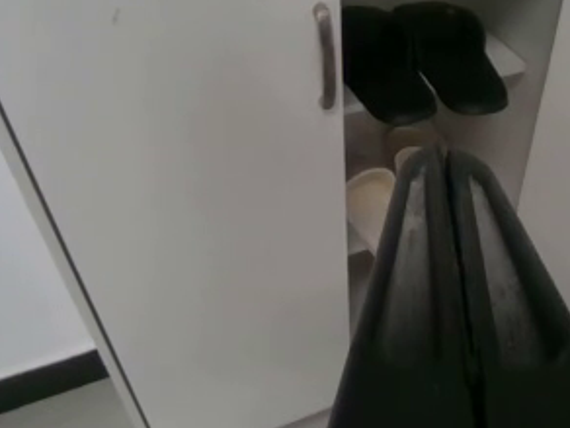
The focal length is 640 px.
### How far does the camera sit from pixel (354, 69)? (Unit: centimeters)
approximately 70.7 cm

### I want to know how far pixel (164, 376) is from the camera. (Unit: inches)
approximately 29.8 in

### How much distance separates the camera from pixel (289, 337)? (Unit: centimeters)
approximately 79.6 cm

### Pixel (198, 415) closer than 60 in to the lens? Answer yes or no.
yes

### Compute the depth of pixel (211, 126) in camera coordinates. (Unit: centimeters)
approximately 56.2 cm

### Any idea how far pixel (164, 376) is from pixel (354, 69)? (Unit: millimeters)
approximately 404 mm

